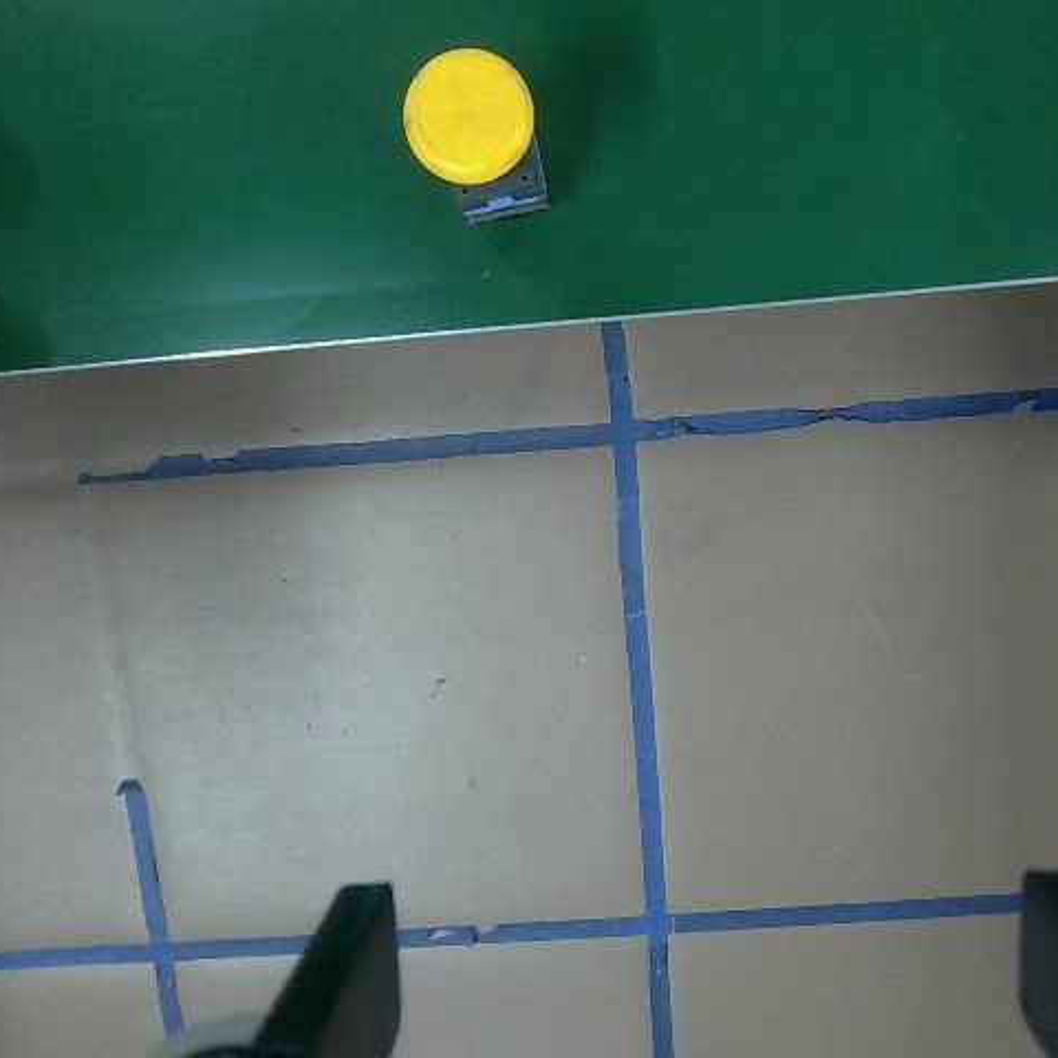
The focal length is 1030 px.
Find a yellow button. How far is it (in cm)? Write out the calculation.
Position in the image: (468, 117)
Endpoints: (459, 48), (483, 221)
Size in pixels = √((483 - 459)² + (221 - 48)²) = 175 px
Real size ≈ 5.8 cm
Depth = focal length · real size / size in pixels = 1030 · 5.8 / 175 = 34.1 cm
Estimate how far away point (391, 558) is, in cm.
47.2
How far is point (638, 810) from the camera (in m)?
0.489
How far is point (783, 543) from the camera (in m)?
0.467
